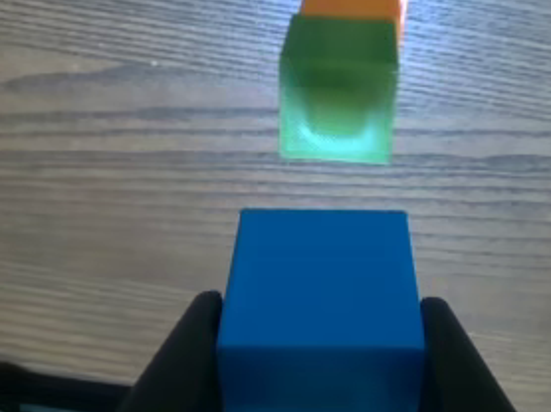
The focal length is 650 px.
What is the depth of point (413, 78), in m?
0.254
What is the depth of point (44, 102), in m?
0.273
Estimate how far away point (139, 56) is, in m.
0.259
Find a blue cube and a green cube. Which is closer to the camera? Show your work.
Blue cube: pixel (318, 347), depth ≈ 7.7 cm
Green cube: pixel (335, 70), depth ≈ 14.2 cm
Comparison: 7.7 < 14.2
Answer: blue cube
